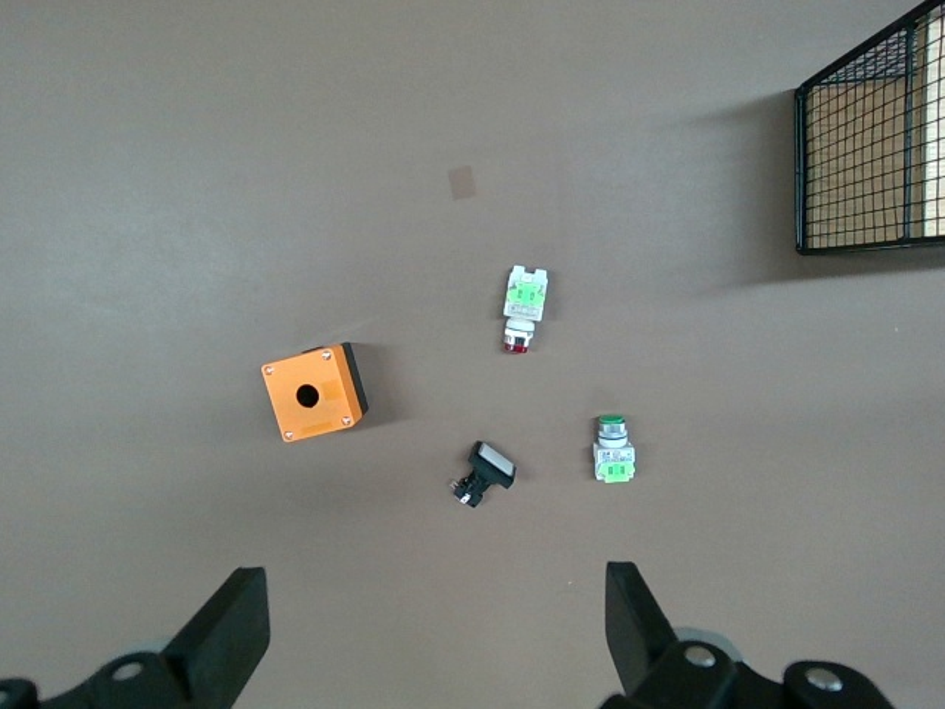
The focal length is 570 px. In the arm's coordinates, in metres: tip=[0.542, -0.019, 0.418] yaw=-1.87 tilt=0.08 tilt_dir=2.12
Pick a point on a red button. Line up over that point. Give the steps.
Red button: pixel (524, 303)
Spot straight below the gripper: (489, 359)
Gap right in the image ~ 0.037 m
Gap up in the image ~ 0.057 m
Image right, in the arm's axes = (cos(yaw), sin(yaw)) = (cos(-1.87), sin(-1.87)) = (-0.295, -0.956)
Image up, in the arm's axes = (-sin(yaw), cos(yaw)) = (0.956, -0.295)
Move = gap right * image right + gap up * image up = 0.037 * (-0.295, -0.956) + 0.057 * (0.956, -0.295) = (0.044, -0.052) m
Target = tip + move = (0.542, -0.019) + (0.044, -0.052) = (0.586, -0.071) m
Distance to move = sqrt(0.044**2 + (-0.052)**2) = 0.068 m
Lined up already (within 0.02 m)? 0.068 >= 0.02, so no
